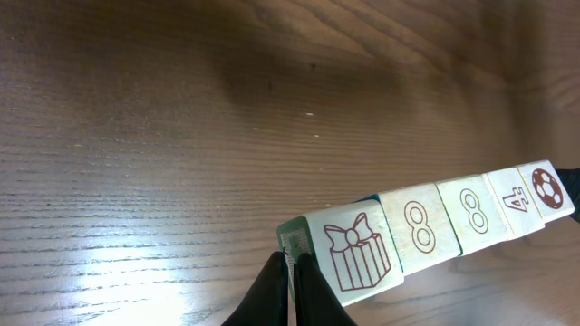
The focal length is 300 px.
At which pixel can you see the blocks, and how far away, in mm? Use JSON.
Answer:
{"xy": [421, 231], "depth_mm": 116}

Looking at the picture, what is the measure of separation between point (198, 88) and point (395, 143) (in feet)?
0.590

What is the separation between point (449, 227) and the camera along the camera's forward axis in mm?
122

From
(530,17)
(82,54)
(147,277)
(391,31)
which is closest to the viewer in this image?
(82,54)

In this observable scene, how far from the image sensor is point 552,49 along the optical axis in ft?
1.272

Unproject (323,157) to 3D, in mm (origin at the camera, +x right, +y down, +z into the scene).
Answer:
(25, -5, 232)

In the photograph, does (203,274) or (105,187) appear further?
(203,274)

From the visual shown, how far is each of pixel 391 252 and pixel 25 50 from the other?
18.6cm

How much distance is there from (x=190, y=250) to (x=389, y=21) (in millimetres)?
235

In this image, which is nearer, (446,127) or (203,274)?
(203,274)

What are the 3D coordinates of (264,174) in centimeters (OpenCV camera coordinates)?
(-2.0, 0.7, 20.9)

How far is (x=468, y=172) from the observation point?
1.105 feet

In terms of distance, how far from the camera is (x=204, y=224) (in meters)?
0.194

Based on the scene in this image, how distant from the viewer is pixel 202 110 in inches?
7.14

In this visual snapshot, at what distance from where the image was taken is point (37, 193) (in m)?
0.148

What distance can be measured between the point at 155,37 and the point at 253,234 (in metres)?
0.140

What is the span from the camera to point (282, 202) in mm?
220

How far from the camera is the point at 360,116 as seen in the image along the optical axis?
9.62 inches
